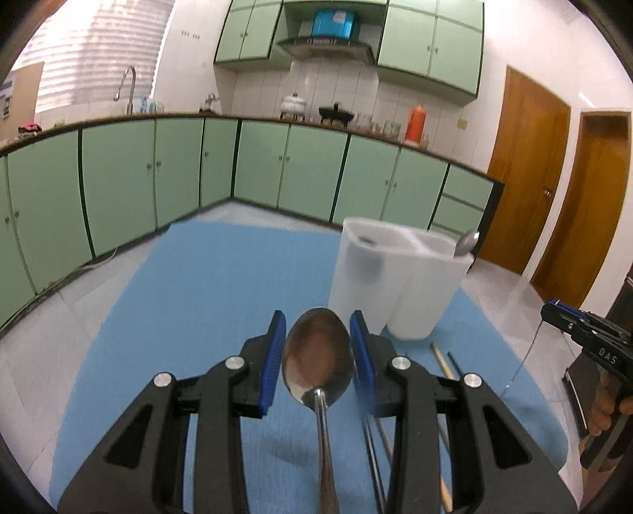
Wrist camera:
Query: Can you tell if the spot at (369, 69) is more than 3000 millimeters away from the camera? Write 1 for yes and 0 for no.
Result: 0
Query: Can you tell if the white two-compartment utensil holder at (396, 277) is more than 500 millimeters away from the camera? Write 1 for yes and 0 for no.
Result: 0
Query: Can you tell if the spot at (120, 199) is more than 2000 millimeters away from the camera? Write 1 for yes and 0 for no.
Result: 0
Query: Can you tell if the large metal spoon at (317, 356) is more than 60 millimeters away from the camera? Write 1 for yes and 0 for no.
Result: 1
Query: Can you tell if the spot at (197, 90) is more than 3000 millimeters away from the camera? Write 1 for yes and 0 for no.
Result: 0
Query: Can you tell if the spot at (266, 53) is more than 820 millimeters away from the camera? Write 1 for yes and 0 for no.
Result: 1
